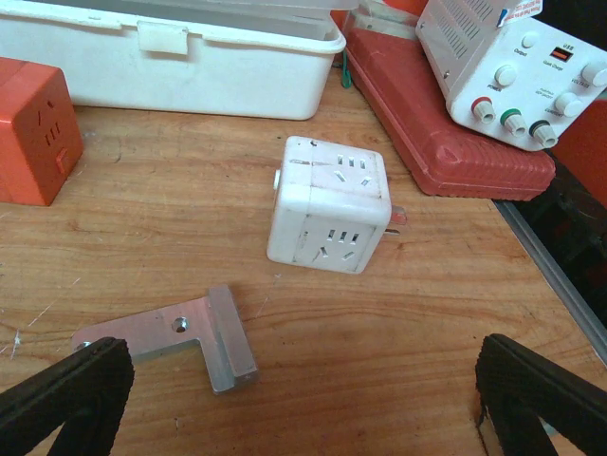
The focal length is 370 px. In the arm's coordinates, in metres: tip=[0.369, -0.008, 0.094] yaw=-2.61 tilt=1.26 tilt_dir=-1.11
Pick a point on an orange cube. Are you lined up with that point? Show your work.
Orange cube: pixel (41, 142)
Going straight down, the gripper lands at: (264, 441)
Gap right in the picture ≈ -0.136 m
Gap up in the picture ≈ 0.124 m
Picture right, in the arm's axes = (cos(yaw), sin(yaw)) = (cos(-2.61), sin(-2.61)) = (-0.862, -0.507)
Picture up, in the arm's axes = (-sin(yaw), cos(yaw)) = (0.507, -0.862)
Move = gap right × picture right + gap up × picture up = -0.136 × (-0.862, -0.507) + 0.124 × (0.507, -0.862) = (0.180, -0.038) m
Goal = tip + move = (0.369, -0.008) + (0.180, -0.038) = (0.549, -0.046) m
Length of the move = √(0.180² + (-0.038)²) = 0.184 m
Lined up (within 0.02 m)? 0.184 ≥ 0.02, so no
